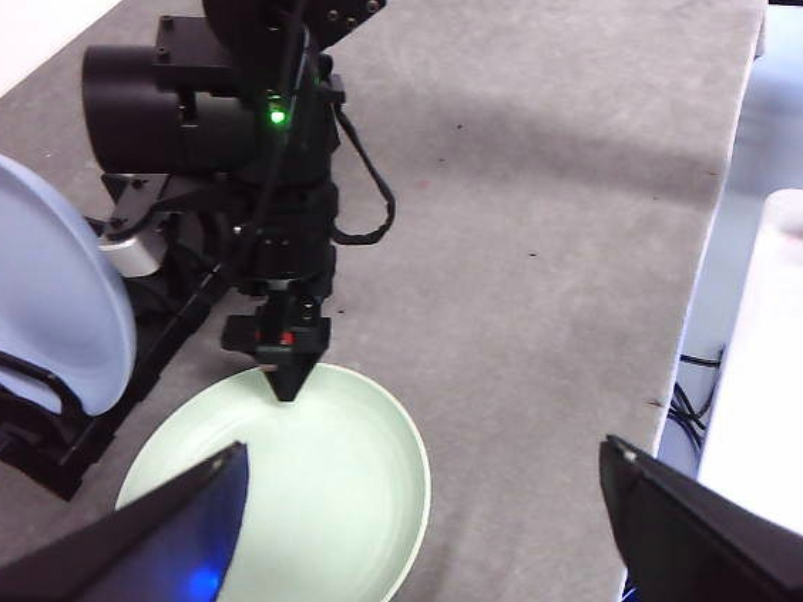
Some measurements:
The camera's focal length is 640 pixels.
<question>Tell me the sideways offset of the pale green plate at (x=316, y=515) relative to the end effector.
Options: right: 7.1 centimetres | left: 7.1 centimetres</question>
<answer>left: 7.1 centimetres</answer>
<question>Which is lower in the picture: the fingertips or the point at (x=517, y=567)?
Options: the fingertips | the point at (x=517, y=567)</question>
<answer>the point at (x=517, y=567)</answer>
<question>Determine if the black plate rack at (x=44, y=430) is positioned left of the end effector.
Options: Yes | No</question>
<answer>Yes</answer>
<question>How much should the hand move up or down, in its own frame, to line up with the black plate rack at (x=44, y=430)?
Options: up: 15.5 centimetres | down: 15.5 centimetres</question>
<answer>down: 15.5 centimetres</answer>
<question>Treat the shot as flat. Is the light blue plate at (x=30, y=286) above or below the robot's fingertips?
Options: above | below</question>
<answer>above</answer>
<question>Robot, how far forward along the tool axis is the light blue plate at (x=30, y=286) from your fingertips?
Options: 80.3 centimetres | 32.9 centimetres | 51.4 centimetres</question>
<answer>32.9 centimetres</answer>
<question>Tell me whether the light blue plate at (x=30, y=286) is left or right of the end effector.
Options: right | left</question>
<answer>left</answer>
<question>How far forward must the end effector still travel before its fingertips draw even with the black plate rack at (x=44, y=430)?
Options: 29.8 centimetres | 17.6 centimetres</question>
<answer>29.8 centimetres</answer>
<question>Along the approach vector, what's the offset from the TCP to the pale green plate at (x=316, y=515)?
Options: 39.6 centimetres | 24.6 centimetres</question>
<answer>24.6 centimetres</answer>
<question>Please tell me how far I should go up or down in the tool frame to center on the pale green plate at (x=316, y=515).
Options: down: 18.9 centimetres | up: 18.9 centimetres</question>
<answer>down: 18.9 centimetres</answer>
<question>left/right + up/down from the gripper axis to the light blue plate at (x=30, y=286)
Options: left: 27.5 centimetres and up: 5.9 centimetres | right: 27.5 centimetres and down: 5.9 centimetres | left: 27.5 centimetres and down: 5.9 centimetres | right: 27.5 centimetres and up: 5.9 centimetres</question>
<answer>left: 27.5 centimetres and down: 5.9 centimetres</answer>
